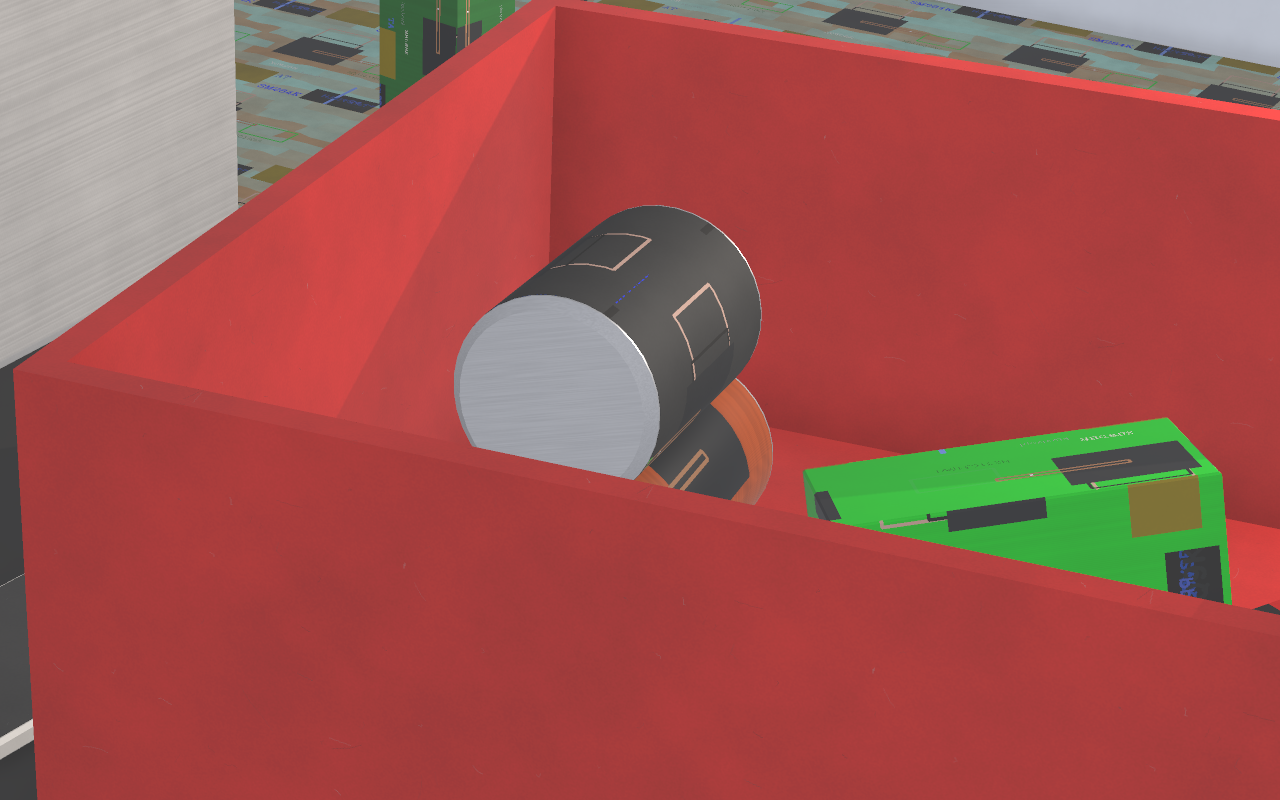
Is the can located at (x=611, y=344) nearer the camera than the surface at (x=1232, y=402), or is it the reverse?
The can located at (x=611, y=344)
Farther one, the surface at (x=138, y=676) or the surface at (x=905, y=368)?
The surface at (x=905, y=368)
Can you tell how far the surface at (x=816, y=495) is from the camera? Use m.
1.057 metres
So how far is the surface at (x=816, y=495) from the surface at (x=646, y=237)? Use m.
0.107 metres
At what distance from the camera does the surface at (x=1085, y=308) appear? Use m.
1.198 metres
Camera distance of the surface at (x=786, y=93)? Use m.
1.208 metres
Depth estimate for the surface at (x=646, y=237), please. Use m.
1.061 metres
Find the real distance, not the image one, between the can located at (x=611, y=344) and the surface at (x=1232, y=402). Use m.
0.308 metres
